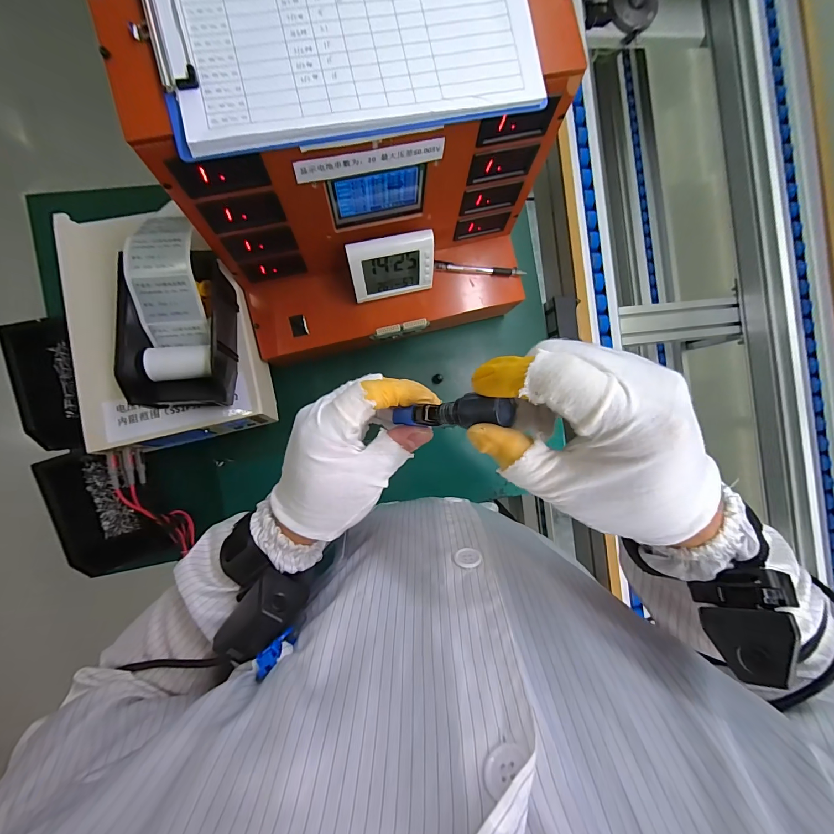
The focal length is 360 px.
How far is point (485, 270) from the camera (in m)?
0.530
